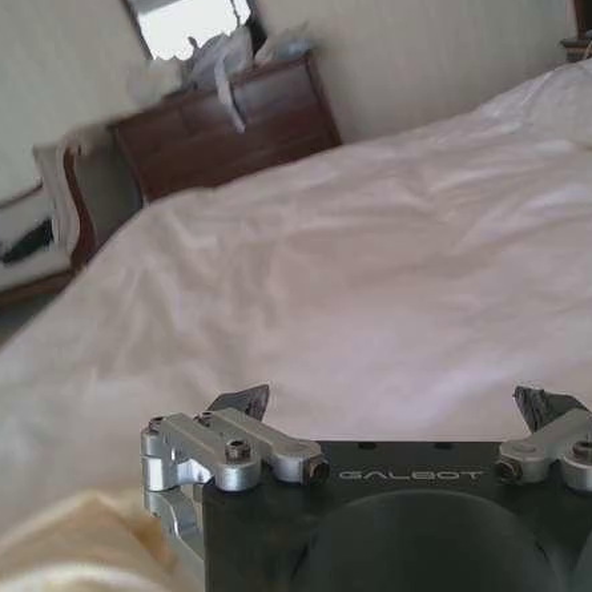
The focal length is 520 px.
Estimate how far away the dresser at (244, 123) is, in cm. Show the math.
Real size ≈ 113.9 cm
Opposite edges: (128, 162), (324, 98)
Apparent size = √((324 − 128)² + (162 − 98)²) = 206 px
Depth = focal length × real size ÷ apparent size = 520 × 113.9 ÷ 206 = 287.5 cm
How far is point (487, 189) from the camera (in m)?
0.809
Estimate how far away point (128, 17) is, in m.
2.969
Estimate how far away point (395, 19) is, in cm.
310.1
